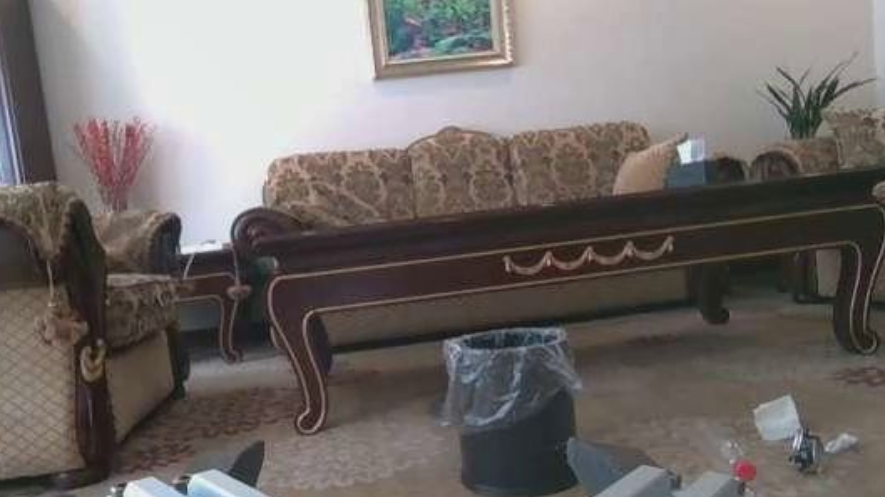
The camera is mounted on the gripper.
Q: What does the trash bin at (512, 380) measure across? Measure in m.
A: 0.224 meters
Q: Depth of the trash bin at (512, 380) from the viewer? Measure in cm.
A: 111.0 centimeters
